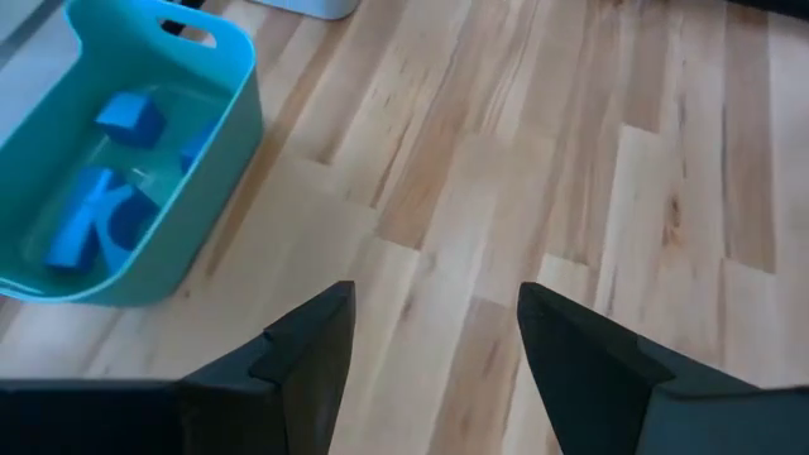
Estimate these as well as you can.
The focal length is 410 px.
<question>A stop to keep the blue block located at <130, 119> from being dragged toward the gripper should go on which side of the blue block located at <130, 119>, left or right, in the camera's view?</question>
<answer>right</answer>
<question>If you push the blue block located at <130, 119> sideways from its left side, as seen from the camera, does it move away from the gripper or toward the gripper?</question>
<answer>toward the gripper</answer>
